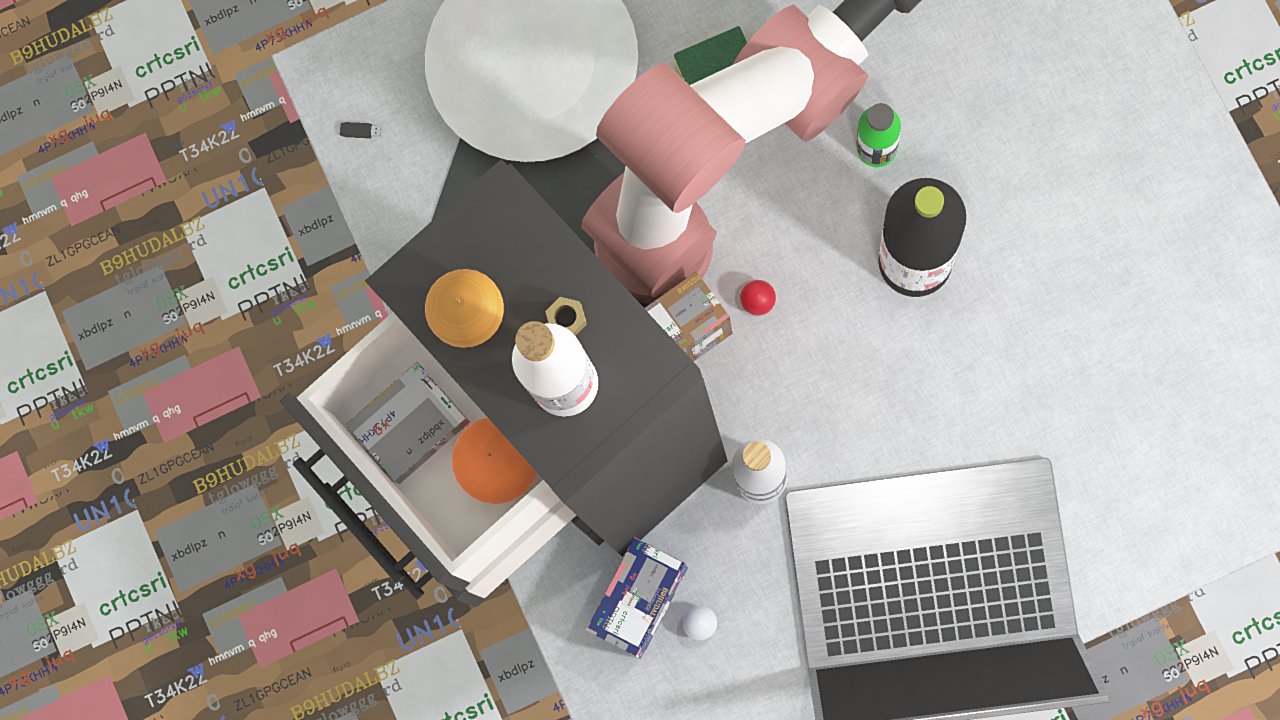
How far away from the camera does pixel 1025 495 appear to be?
2.586 meters

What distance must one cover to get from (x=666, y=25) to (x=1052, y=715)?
117.1 centimetres

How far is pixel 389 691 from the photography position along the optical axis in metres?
3.261

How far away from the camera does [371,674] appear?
128.64 inches

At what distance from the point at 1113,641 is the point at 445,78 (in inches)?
50.33

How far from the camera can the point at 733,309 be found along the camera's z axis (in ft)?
8.724

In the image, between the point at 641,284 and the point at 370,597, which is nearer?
the point at 641,284

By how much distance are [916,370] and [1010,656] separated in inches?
13.97

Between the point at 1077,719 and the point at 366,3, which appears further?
the point at 366,3

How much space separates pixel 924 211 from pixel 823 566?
474 mm

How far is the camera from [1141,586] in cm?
257.1

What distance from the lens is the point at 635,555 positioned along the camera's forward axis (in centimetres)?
254.0

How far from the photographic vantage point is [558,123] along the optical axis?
2.702 meters

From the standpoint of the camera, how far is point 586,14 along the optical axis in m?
2.721

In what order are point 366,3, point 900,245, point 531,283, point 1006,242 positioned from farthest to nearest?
1. point 366,3
2. point 1006,242
3. point 900,245
4. point 531,283

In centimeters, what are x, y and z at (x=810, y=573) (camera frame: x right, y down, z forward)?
(19.8, 24.9, 258.9)

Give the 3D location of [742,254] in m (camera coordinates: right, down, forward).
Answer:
(0.123, -0.127, 2.669)
